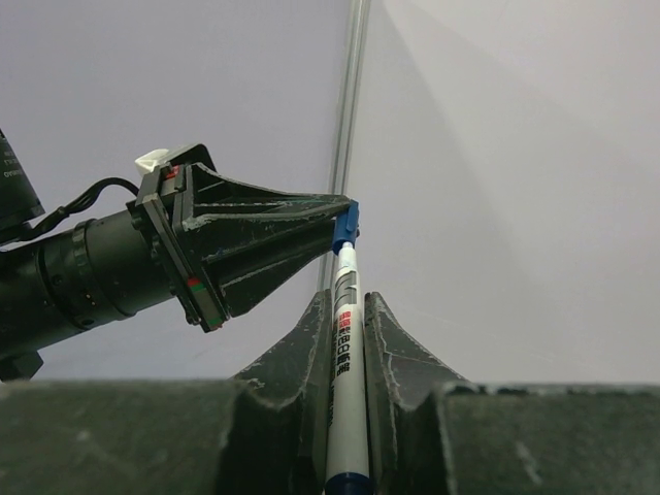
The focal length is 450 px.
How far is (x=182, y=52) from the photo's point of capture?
2.214 ft

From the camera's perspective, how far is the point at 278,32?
0.802 meters

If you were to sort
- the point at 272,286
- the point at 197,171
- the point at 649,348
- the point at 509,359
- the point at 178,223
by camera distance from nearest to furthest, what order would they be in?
the point at 178,223 < the point at 272,286 < the point at 197,171 < the point at 649,348 < the point at 509,359

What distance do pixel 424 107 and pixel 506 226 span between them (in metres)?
0.283

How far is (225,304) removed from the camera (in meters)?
0.237

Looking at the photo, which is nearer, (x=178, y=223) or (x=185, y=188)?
(x=178, y=223)

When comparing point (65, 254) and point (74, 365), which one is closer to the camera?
point (65, 254)

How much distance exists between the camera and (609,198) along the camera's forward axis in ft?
2.181

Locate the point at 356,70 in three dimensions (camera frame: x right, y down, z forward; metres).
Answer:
(0.057, -0.373, 0.936)

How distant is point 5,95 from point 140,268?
43.8 centimetres

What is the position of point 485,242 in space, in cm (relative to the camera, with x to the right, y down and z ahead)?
(28.3, -0.9, 79.5)

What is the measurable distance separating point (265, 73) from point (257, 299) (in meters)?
0.655

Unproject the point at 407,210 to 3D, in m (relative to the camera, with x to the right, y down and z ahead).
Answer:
(0.158, -0.074, 0.893)

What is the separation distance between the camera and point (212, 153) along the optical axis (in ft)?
2.439

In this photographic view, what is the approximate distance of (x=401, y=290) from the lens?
2.990 feet

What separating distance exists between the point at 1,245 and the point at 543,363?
2.490 ft

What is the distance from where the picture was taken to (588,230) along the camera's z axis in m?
0.686

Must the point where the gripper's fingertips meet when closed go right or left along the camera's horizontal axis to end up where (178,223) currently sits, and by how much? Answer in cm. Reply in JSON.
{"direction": "left", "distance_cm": 7.9}

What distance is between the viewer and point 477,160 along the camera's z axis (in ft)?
2.612

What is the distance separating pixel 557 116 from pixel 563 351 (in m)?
0.389

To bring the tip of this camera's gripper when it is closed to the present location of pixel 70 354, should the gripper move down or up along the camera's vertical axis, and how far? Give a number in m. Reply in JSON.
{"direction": "down", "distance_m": 0.133}

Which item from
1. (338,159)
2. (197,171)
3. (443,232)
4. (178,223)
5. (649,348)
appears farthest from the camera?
(338,159)

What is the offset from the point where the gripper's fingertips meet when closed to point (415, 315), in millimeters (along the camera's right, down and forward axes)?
(166, 119, 744)

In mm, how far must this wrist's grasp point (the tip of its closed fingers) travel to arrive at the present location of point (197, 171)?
171

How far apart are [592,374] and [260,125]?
0.703 meters

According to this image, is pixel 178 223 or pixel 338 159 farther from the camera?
pixel 338 159

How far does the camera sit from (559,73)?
702mm
